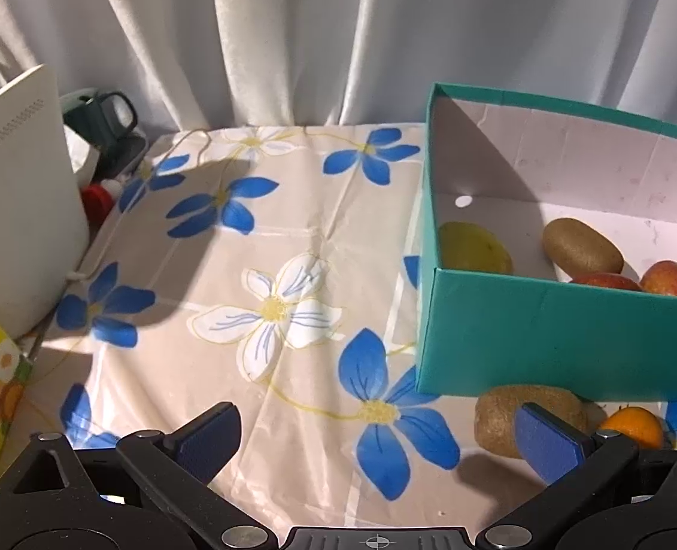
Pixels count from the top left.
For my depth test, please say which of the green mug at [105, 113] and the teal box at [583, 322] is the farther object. the green mug
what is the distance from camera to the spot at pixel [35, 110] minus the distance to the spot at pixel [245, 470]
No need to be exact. 5 cm
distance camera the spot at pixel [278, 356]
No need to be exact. 29 cm
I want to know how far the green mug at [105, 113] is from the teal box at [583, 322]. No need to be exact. 52 cm
